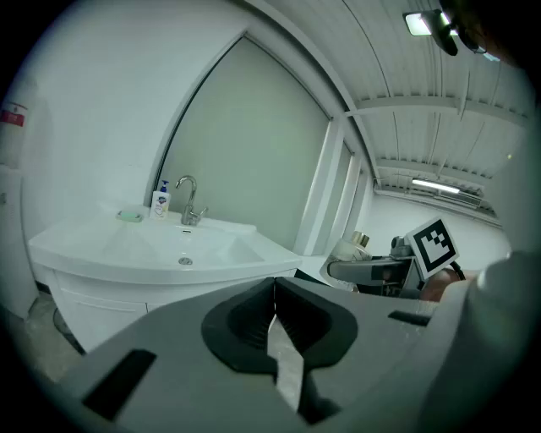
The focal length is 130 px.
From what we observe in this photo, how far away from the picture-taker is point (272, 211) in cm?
129.1

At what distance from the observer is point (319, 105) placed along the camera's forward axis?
136.3 cm

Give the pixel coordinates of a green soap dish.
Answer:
[131, 216]

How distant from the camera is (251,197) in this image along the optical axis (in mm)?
1096

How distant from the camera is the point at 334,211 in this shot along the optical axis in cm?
220.6

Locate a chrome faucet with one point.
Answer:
(188, 204)

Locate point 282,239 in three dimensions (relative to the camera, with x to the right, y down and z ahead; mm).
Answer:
(134, 277, 1489)

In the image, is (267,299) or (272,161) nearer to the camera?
(267,299)

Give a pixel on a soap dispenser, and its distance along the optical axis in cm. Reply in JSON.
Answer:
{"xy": [161, 200], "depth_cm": 50.8}

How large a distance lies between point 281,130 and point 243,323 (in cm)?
141.7

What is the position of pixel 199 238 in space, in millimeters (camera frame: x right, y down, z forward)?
(-397, 119, 641)

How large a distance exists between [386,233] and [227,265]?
4.58 metres

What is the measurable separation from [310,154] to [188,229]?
154.3cm

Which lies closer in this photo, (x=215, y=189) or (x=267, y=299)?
(x=267, y=299)

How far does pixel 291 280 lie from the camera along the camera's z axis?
9.7 centimetres

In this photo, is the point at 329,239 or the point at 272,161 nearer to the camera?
the point at 272,161

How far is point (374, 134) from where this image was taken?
5.736 ft

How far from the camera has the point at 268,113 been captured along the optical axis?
3.258 ft

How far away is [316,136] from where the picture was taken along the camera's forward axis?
1489 millimetres

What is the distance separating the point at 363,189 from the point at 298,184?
234.8 centimetres
